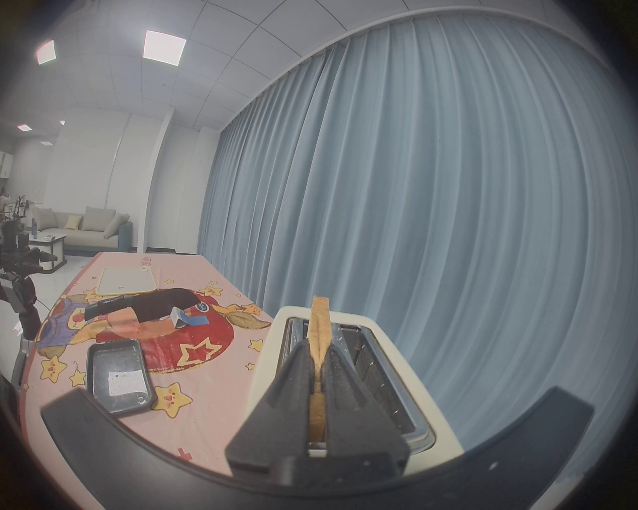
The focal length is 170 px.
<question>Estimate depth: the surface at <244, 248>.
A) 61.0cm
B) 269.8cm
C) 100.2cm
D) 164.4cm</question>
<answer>D)</answer>
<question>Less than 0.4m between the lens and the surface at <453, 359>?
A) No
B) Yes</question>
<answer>A)</answer>
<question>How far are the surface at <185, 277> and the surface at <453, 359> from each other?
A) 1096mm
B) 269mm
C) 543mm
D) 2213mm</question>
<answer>A)</answer>
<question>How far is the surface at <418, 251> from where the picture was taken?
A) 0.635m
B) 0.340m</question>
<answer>A)</answer>
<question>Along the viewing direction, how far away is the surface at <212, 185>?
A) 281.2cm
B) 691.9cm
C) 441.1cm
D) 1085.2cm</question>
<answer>A)</answer>
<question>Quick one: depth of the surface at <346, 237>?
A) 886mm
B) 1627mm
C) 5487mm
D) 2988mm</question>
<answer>A)</answer>
